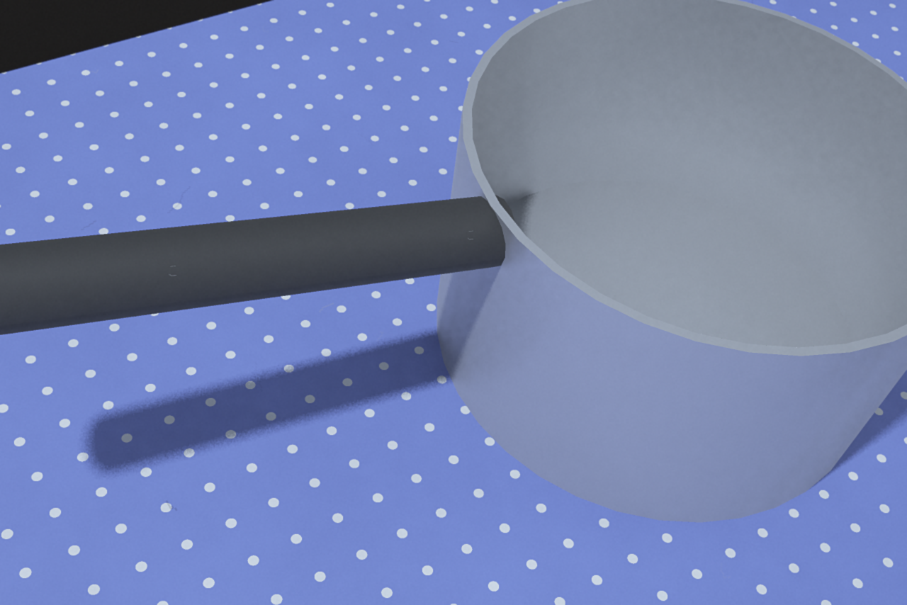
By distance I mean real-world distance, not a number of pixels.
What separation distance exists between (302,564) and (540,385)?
9.3cm

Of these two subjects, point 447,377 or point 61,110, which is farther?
point 61,110

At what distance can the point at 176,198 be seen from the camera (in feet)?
1.500

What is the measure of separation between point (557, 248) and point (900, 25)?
268 mm

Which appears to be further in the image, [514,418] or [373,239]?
[514,418]

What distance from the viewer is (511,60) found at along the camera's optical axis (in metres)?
0.404

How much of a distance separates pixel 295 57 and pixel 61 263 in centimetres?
26.8

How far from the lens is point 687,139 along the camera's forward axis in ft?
1.547

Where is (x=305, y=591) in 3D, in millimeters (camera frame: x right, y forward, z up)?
(-45, 356, -89)

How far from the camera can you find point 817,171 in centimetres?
44.9

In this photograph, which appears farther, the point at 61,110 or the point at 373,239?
the point at 61,110

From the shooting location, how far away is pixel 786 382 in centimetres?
32.6

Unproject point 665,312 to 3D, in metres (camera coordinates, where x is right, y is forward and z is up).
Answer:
(0.082, 0.444, -0.004)

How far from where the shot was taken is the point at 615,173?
1.599ft

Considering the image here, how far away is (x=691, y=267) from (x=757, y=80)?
77 millimetres

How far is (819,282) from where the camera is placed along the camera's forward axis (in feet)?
1.527

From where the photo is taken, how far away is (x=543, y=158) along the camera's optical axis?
465mm
